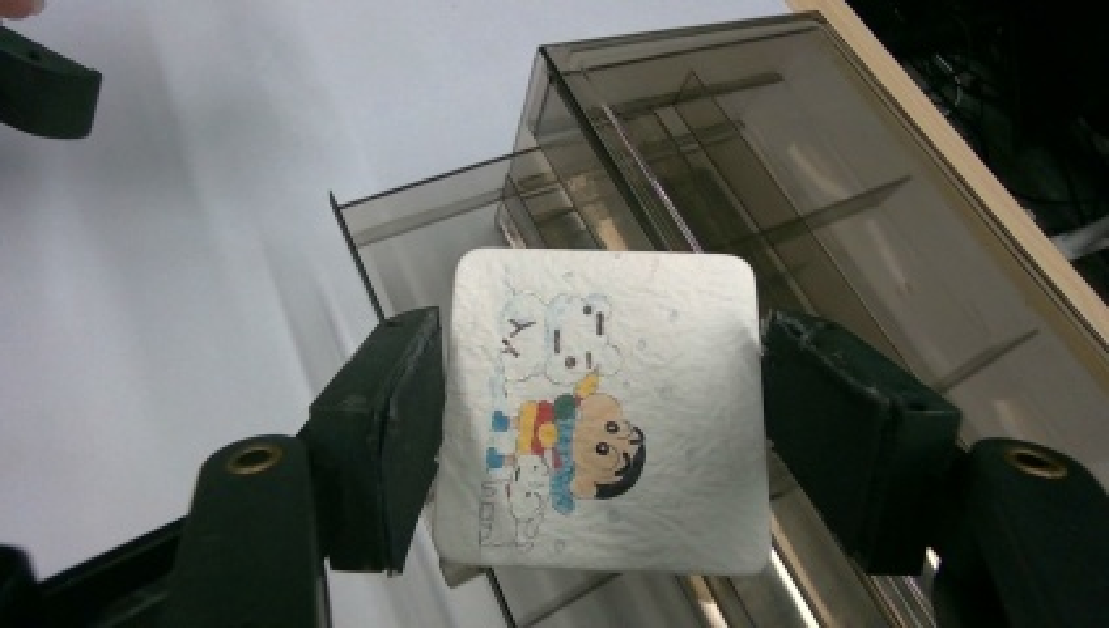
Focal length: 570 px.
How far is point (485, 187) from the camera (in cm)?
22.0
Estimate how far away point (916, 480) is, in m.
0.065
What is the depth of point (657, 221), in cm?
16.3
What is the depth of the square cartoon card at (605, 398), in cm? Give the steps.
True size: about 4.8 cm
Opposite edges: (599, 569), (611, 253)
Apparent size = sqrt((611 - 599)^2 + (569 - 253)^2) = 316 px
Depth = focal length * true size / apparent size = 570 * 4.8 / 316 = 8.7 cm
